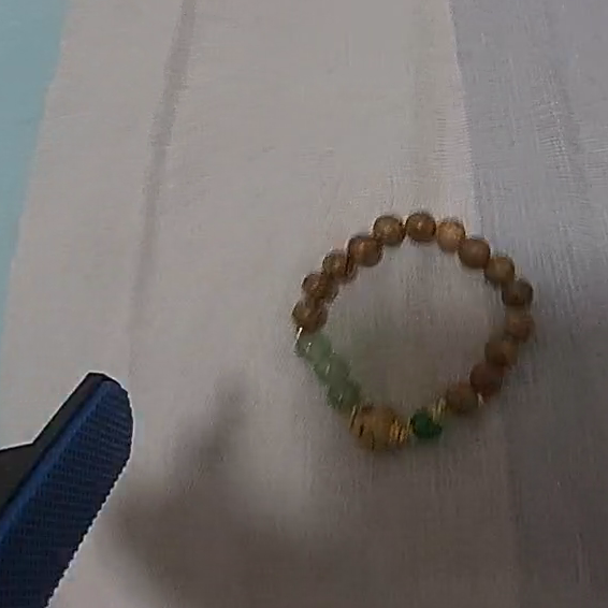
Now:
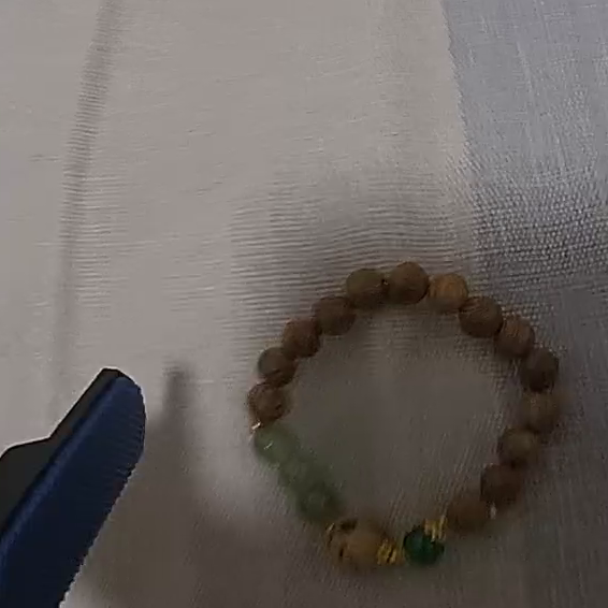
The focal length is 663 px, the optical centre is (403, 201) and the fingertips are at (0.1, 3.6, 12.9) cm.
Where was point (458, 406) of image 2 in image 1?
[455, 319]
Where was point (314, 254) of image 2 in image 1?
[347, 204]
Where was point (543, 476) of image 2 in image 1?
[519, 375]
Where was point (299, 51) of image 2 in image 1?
[339, 52]
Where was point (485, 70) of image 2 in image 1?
[481, 68]
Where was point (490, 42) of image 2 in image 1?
[486, 46]
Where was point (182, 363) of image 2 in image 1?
[239, 288]
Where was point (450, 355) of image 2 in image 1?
[450, 279]
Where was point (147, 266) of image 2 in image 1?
[215, 215]
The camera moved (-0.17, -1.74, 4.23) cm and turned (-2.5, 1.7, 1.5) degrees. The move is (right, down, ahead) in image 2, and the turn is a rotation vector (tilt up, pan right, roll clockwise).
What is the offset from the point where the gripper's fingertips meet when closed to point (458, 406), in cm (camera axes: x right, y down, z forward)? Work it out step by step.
In image 1: (455, 319)
Lens distortion: small
Without the rotation = (455, 319) rotated by (2.5, -1.7, -1.5) degrees = (438, 288)
Disparity in y = 288 - 406 = -118 px
Pixels from centre = 288 - 201 = 87 px
Depth = (focal length * move down - pixels from centre * move ahead) / disparity = (663 * (-1.74) - 87 * 4.23) / (-118) = (-1153.62 - 368.01) / (-118) = -1521.63 / (-118) = 12.9 cm
Right of the camera = (x - centre x) * depth / focal length = (458 - 403) * 12.9 / 663 = 1.1 cm
Down from the camera = (y - centre y) * depth / focal length = (406 - 201) * 12.9 / 663 = 4.0 cm
Offset = (right, down, depth) - fingertips = (1.1, 4.0, 12.9) - (0.1, 3.6, 12.9) = (1.0, 0.4, 0.0) cm
Between the fingers? yes
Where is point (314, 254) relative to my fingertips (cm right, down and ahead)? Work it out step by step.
In image 1: (347, 204)
Lens distortion: small
Without the rotation = (347, 204) rotated by (2.5, -1.7, -1.5) degrees = (327, 177)
Disparity in y = 177 - 254 = -77 px
Pixels from centre = 177 - 201 = -24 px
Depth = (focal length * move down - pixels from centre * move ahead) / disparity = (663 * (-1.74) - (-24) * 4.23) / (-77) = (-1153.62 - (-101.52)) / (-77) = -1052.1 / (-77) = 13.7 cm
Right of the camera = (x - centre x) * depth / focal length = (314 - 403) * 13.7 / 663 = -1.8 cm
Down from the camera = (y - centre y) * depth / focal length = (254 - 201) * 13.7 / 663 = 1.1 cm
Offset = (right, down, depth) - fingertips = (-1.8, 1.1, 13.7) - (0.1, 3.6, 12.9) = (-1.9, -2.5, 0.8) cm
Between the fingers? no
